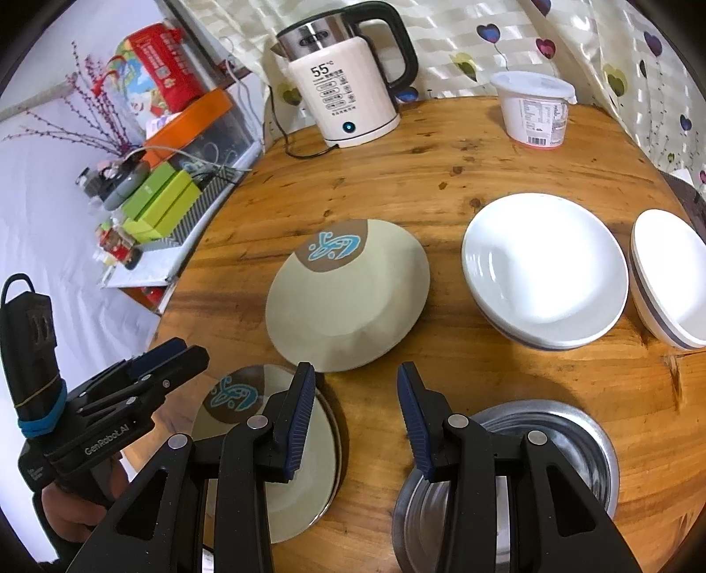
Q1. how far the spot at pixel 457,319 from the spot at pixel 388,221
A. 2.4 inches
B. 1.1 inches
C. 5.2 inches
A1. C.

Q2. Can you tell me which is farther away, the spot at pixel 494,295 or the spot at pixel 298,112?
A. the spot at pixel 298,112
B. the spot at pixel 494,295
A2. A.

Q3. Is it the case that the spot at pixel 335,76 is closer to the camera than the spot at pixel 457,319?
A. No
B. Yes
A3. A.

Q4. Can you tell if the spot at pixel 415,331 is closer to the camera than the spot at pixel 388,221?
A. Yes
B. No
A4. A.

Q5. The spot at pixel 345,337 — depth?
A. 20.4 inches
B. 32.0 inches
C. 8.3 inches
D. 13.0 inches
A5. C.

Q6. Measure the straight-line distance from the spot at pixel 298,112 to the spot at pixel 345,337.
A. 16.4 inches
B. 7.1 inches
C. 24.8 inches
D. 10.8 inches
A6. C.

